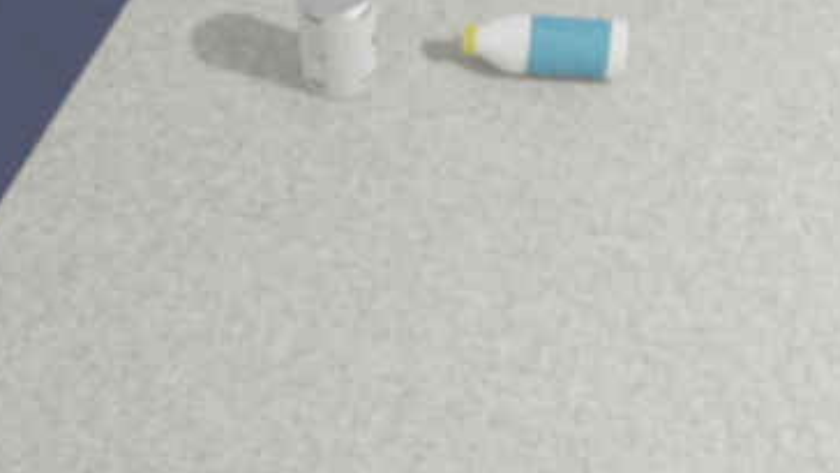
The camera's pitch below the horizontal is 55°.
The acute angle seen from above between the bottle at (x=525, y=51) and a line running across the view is 5°.
